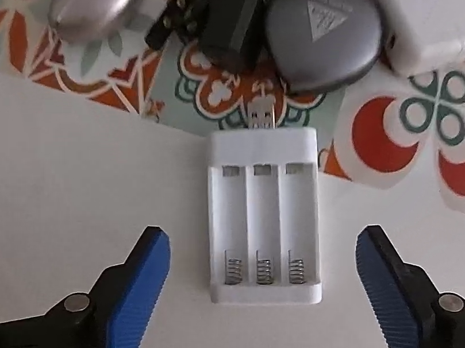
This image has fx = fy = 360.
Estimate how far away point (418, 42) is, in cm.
13.4
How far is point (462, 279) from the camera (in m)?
0.142
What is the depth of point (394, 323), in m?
0.078
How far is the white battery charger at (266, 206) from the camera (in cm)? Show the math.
Physical size: about 4.7 cm
Opposite edges: (209, 208), (317, 205)
Size in pixels = sqrt((317 - 209)^2 + (208 - 205)^2) = 108 px
Distance = focal length * physical size / size in pixels = 360 * 4.7 / 108 = 15.7 cm
